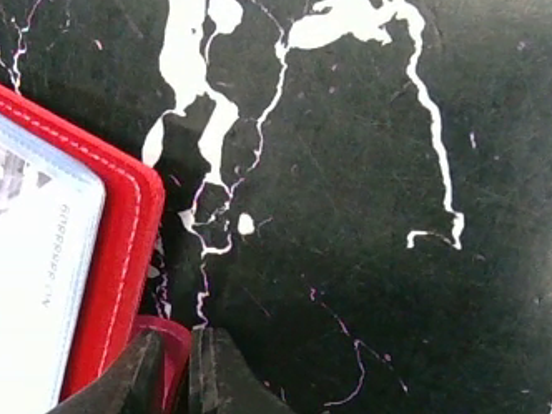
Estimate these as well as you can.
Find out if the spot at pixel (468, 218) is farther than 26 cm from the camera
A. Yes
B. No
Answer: B. No
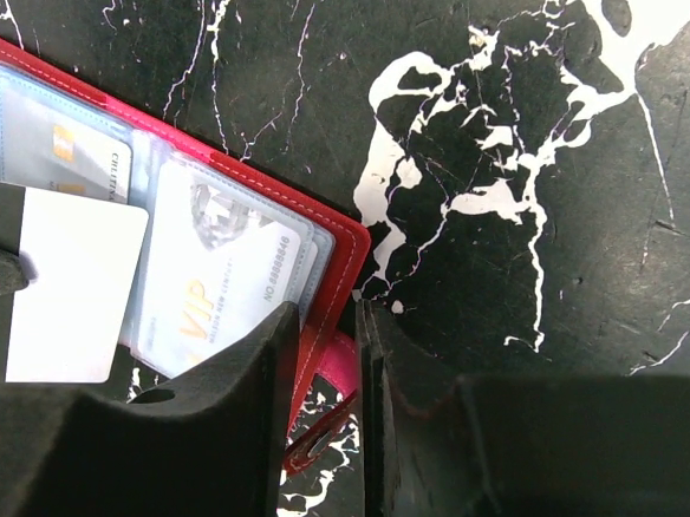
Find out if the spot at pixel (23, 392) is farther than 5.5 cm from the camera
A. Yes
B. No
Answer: B. No
